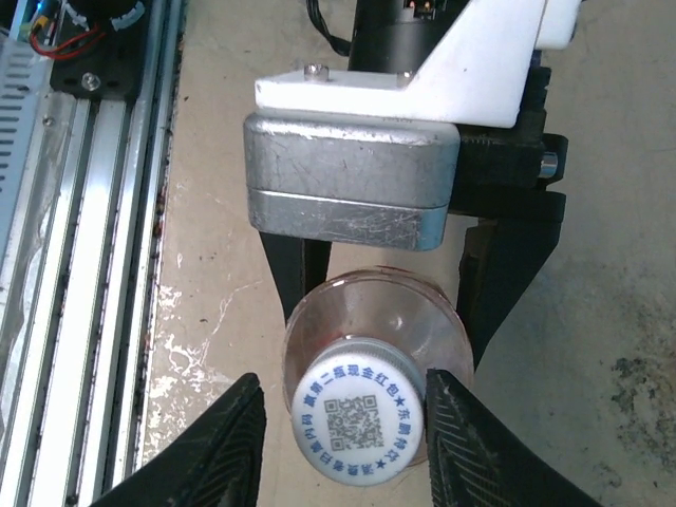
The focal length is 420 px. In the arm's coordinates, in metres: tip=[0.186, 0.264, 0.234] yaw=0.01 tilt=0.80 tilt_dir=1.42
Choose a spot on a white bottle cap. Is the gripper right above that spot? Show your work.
White bottle cap: at (359, 424)
Spot straight below the gripper: (344, 392)
Gap right in the picture ≈ 0.002 m
Gap up in the picture ≈ -0.006 m
Picture right, in the arm's axes = (cos(yaw), sin(yaw)) = (cos(0.01), sin(0.01)) = (1.000, 0.010)
Picture up, in the arm's axes = (-sin(yaw), cos(yaw)) = (-0.010, 1.000)
Move = gap right × picture right + gap up × picture up = 0.002 × (1.000, 0.010) + (-0.006) × (-0.010, 1.000) = (0.002, -0.006) m
New position = tip + move = (0.186, 0.264) + (0.002, -0.006) = (0.188, 0.258) m
Length of the move = √(0.002² + (-0.006)²) = 0.006 m
Lined up (within 0.02 m)? 0.006 < 0.02, so yes
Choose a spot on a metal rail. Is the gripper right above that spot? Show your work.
Metal rail: at (62, 263)
Spot straight below the gripper: (344, 392)
Gap right in the picture ≈ -0.186 m
Gap up in the picture ≈ 0.091 m
Picture right, in the arm's axes = (cos(yaw), sin(yaw)) = (cos(0.01), sin(0.01)) = (1.000, 0.010)
Picture up, in the arm's axes = (-sin(yaw), cos(yaw)) = (-0.010, 1.000)
Move = gap right × picture right + gap up × picture up = -0.186 × (1.000, 0.010) + 0.091 × (-0.010, 1.000) = (-0.187, 0.089) m
New position = tip + move = (0.186, 0.264) + (-0.187, 0.089) = (-0.001, 0.353) m
Length of the move = √((-0.187)² + 0.089²) = 0.207 m
Lined up (within 0.02 m)? 0.207 ≥ 0.02, so no
